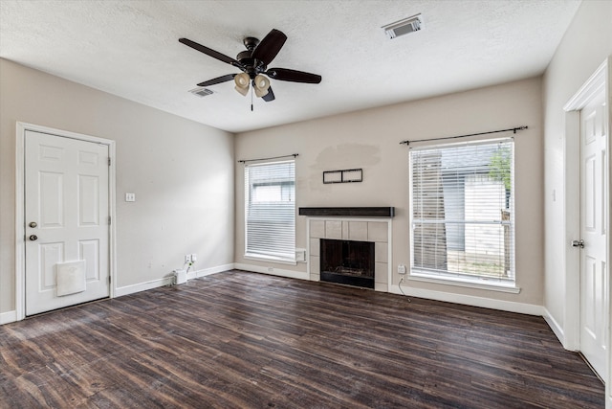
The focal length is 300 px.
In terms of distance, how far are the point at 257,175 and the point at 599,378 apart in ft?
17.2

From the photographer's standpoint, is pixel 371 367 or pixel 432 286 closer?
pixel 371 367

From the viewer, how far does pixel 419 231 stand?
424 cm

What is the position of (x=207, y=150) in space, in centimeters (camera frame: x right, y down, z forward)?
(-187, -101, 560)

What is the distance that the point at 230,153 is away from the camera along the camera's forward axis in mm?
6117

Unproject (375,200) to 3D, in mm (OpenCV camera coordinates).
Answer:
(1078, -59, 4598)

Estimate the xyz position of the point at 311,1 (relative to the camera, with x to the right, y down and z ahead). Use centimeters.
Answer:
(4, -156, 228)

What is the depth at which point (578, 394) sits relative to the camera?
201 centimetres

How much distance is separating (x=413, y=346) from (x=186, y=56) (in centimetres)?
363

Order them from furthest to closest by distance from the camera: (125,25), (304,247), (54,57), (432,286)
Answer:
1. (304,247)
2. (432,286)
3. (54,57)
4. (125,25)

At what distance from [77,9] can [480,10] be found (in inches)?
127

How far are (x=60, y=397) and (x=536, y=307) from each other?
461 centimetres

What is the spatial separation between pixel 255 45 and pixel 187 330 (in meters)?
2.92

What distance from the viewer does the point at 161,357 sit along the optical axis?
2523mm

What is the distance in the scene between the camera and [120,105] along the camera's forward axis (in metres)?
4.27

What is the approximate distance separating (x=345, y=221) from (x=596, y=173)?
9.90ft

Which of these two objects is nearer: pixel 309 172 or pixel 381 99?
pixel 381 99

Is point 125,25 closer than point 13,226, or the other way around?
point 125,25

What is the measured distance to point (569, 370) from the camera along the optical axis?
2.29 metres

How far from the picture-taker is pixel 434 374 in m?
2.24

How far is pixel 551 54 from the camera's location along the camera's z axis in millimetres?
3008

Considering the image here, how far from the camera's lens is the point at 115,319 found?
339 centimetres

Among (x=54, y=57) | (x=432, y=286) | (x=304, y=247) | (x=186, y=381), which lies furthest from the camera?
(x=304, y=247)
